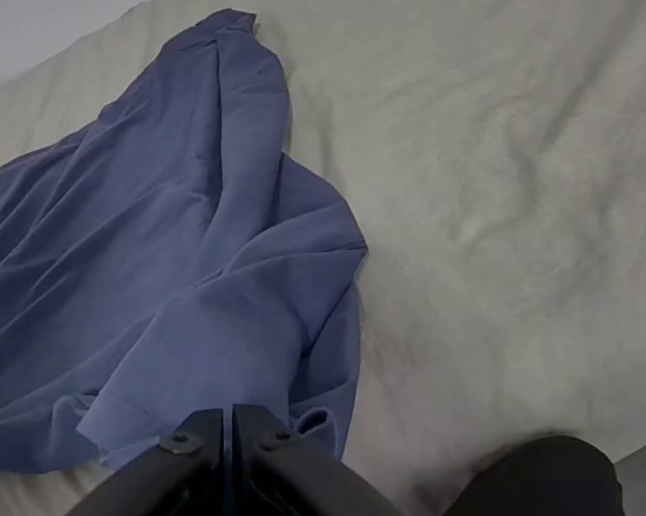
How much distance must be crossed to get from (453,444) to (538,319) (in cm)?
8.2

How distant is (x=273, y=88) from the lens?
414mm

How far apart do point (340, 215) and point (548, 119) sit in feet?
0.608

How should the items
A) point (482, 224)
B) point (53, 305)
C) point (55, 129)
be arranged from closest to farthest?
point (482, 224)
point (53, 305)
point (55, 129)

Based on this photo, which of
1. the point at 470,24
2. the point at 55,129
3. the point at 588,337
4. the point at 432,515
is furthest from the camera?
the point at 55,129

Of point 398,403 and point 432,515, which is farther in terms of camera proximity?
point 398,403

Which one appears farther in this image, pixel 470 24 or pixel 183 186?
pixel 470 24

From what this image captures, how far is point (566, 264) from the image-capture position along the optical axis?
0.245m

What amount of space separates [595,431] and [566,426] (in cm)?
1.6

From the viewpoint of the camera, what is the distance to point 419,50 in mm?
414

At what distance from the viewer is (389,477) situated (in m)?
0.208

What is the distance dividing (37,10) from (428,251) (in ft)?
4.132

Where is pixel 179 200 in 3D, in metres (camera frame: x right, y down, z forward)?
(-0.113, -0.045, 0.336)

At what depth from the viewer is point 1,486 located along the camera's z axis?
243 millimetres

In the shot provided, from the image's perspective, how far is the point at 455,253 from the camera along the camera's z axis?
0.272 meters

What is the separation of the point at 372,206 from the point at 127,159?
0.264 meters

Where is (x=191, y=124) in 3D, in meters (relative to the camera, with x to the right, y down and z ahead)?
(-0.128, -0.133, 0.412)

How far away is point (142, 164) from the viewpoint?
403 mm

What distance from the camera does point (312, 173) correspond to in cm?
33.8

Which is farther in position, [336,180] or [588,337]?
[336,180]

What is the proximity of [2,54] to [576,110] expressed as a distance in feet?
4.559

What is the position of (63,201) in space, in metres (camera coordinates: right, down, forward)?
(-0.259, -0.055, 0.390)

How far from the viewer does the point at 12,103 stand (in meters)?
0.753
